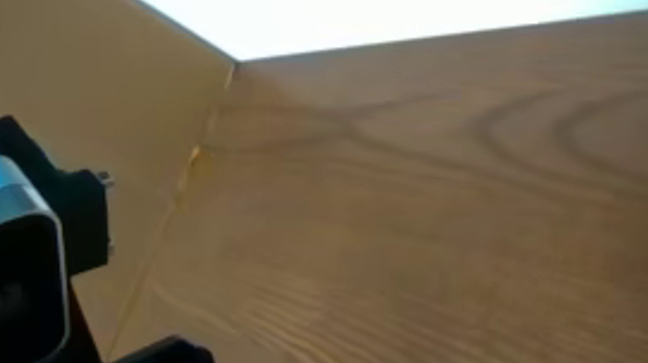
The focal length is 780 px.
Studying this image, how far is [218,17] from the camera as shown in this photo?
100.0 centimetres

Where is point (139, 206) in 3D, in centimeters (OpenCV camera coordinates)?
(-25.5, 3.6, 106.6)

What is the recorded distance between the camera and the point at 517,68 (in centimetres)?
68.2

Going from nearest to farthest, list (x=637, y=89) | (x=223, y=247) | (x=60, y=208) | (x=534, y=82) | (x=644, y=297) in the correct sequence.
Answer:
(x=60, y=208) < (x=644, y=297) < (x=637, y=89) < (x=534, y=82) < (x=223, y=247)

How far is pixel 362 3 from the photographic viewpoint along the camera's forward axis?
2.609ft

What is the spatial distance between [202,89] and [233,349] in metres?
0.423

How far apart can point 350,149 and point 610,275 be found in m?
0.353

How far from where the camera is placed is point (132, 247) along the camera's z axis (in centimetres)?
106.3

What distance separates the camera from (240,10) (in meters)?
0.952

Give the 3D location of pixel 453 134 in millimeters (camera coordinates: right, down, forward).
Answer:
(116, -41, 708)

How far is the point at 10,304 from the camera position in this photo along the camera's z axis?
6.08 inches

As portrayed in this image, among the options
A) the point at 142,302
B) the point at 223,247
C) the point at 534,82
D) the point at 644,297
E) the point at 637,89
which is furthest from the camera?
the point at 142,302

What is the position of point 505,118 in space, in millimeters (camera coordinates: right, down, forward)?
(154, -53, 668)

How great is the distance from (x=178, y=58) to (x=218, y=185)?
0.198 meters

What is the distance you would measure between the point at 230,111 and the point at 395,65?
332mm

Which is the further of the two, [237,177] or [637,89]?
[237,177]

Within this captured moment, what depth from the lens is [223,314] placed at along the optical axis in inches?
34.25

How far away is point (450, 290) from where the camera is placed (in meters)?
0.630

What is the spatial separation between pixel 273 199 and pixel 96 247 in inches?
28.59

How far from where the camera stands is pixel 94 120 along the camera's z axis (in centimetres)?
102.1

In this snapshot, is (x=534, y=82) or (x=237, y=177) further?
(x=237, y=177)

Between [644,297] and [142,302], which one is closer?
[644,297]
